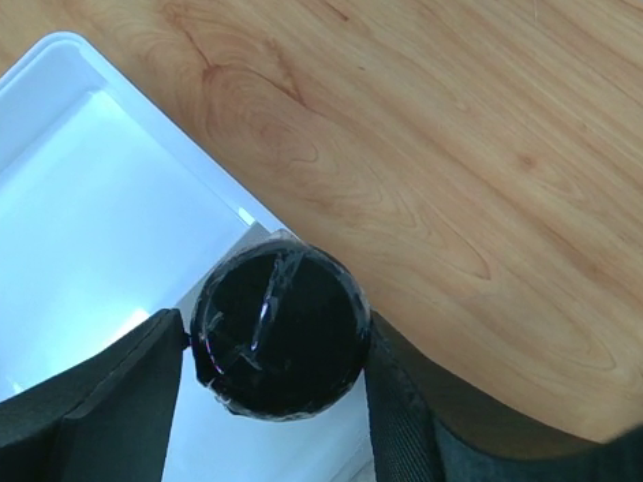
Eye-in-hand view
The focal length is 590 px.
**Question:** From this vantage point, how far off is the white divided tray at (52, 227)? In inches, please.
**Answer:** 9.7 inches

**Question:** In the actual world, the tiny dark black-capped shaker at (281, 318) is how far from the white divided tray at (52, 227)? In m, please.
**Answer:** 0.152 metres

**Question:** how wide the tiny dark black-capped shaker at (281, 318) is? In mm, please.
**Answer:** 40 millimetres

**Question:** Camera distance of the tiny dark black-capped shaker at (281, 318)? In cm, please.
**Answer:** 13.2 centimetres

